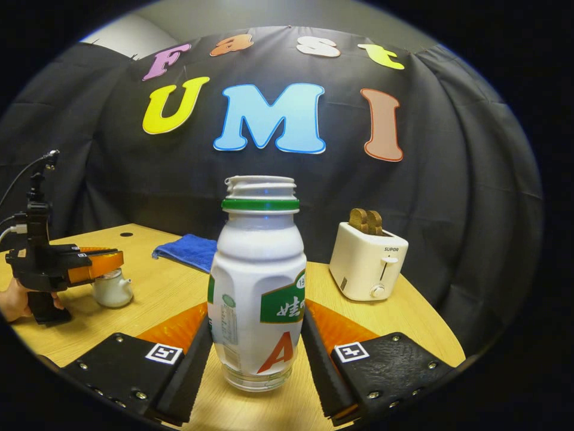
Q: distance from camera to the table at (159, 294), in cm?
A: ~29.1 cm.
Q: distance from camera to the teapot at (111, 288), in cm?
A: ~18.4 cm.
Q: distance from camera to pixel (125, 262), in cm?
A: ~36.5 cm.
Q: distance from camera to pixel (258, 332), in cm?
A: ~8.2 cm.
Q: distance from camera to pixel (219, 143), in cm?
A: ~55.5 cm.
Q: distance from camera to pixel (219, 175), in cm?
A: ~57.7 cm.
